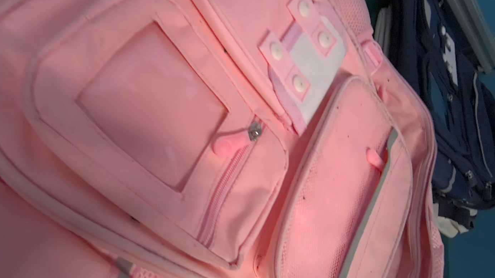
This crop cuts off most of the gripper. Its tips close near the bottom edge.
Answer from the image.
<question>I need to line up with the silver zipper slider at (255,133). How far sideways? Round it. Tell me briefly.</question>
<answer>Maybe 0.03 m to the right.</answer>
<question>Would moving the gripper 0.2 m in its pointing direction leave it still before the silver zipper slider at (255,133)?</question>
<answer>no</answer>
